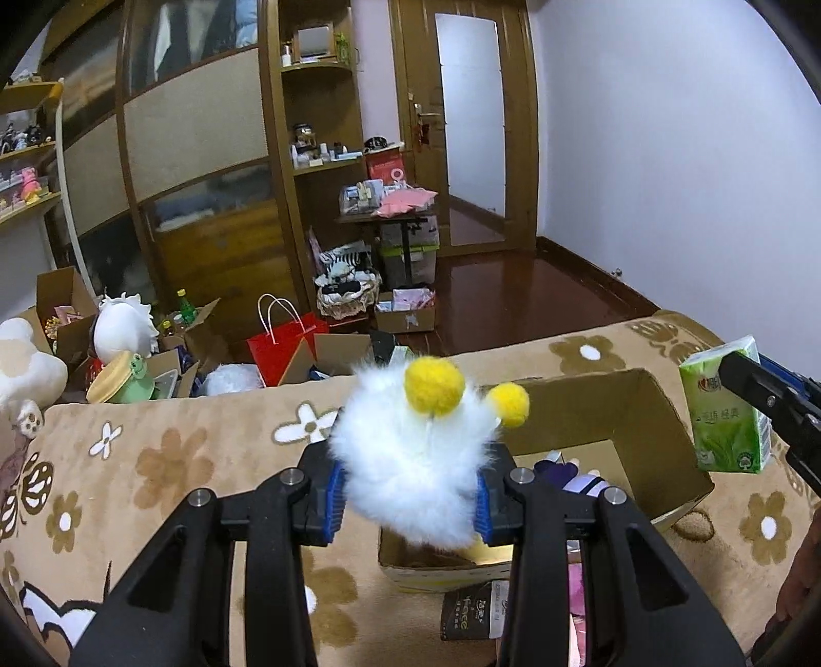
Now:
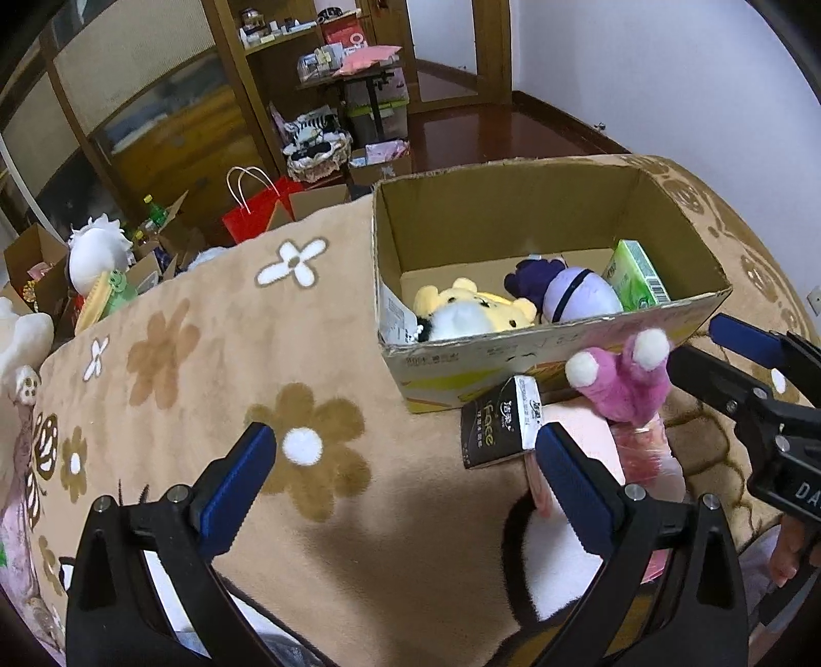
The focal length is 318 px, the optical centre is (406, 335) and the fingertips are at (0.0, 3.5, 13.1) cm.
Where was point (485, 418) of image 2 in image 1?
[463, 608]
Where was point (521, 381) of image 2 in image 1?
[496, 586]
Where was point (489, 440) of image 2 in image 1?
[464, 626]
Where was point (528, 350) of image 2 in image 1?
[505, 569]
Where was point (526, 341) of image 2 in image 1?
[503, 566]
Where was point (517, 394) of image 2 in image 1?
[492, 596]
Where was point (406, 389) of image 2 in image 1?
[399, 583]
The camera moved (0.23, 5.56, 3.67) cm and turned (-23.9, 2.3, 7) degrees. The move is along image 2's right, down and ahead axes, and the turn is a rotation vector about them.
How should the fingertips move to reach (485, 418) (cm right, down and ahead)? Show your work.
Same point in image 1: (463, 608)
Lens distortion: too large to triangulate
Estimated depth ~ 19.3 cm
Right of the camera ~ 5.1 cm
Down from the camera ~ 5.3 cm
From the fingertips = (right, down, depth) - fingertips = (5.1, 5.3, 19.3) - (0.0, 3.5, 13.1) = (5.1, 1.8, 6.2) cm
Between the fingers? no
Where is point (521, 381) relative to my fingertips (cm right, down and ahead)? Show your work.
Same point in image 1: (496, 586)
Lens distortion: too large to triangulate
Estimated depth ~ 17.8 cm
Right of the camera ~ 6.8 cm
Down from the camera ~ 2.8 cm
From the fingertips = (right, down, depth) - fingertips = (6.8, 2.8, 17.8) - (0.0, 3.5, 13.1) = (6.8, -0.7, 4.7) cm
Between the fingers? no
